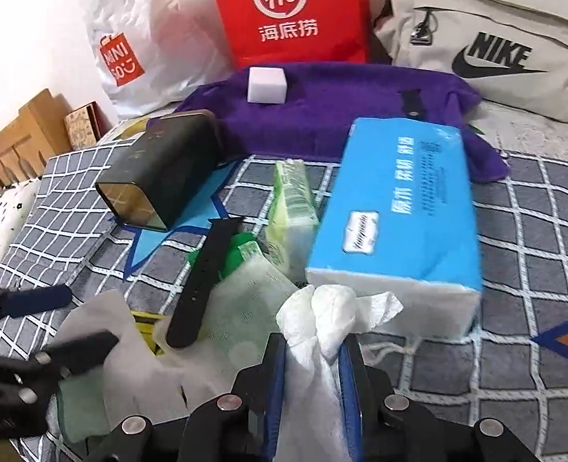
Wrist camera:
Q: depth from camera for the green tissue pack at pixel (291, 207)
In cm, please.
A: 17.8
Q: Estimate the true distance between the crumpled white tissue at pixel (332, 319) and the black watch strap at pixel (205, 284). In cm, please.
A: 11.1
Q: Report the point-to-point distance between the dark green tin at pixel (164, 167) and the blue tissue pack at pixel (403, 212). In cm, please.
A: 20.7
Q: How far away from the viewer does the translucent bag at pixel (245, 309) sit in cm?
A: 18.9
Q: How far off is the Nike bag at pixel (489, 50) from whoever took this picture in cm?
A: 30.2
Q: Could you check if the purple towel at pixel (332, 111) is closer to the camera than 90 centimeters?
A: Yes.
